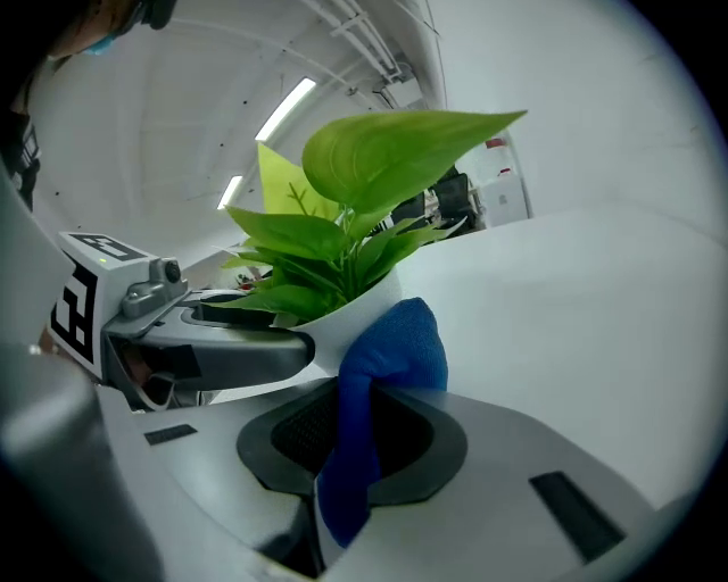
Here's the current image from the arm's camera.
Input: Find the distance between the surface at (452,197) and the camera. Round it.
Output: Approximately 6 feet.
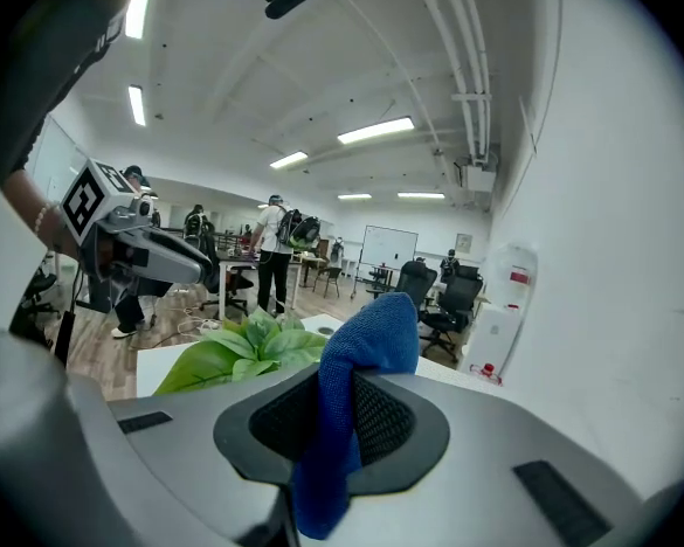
Input: Find the distance between the surface at (214,318) and the camera. Round it.
Output: Approximately 6 feet.
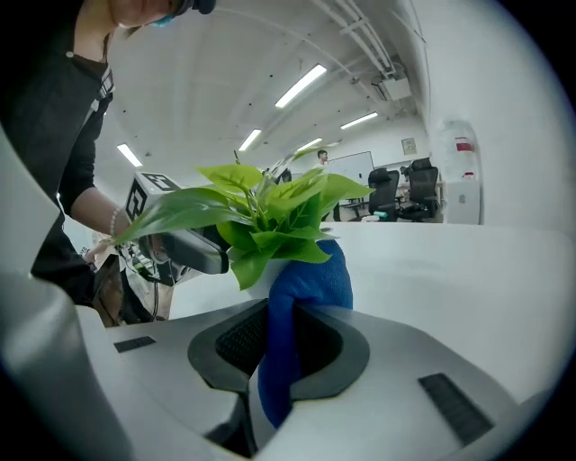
Input: Find the distance between the surface at (208,131) and the camera. Round it.
Output: Approximately 11 feet.
